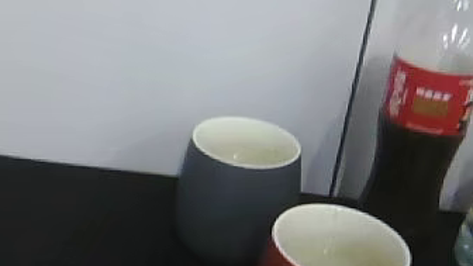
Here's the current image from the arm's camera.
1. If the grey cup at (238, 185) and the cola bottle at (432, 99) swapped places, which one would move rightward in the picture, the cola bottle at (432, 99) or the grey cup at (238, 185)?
the grey cup
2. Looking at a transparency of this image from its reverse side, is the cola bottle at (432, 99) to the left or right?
left
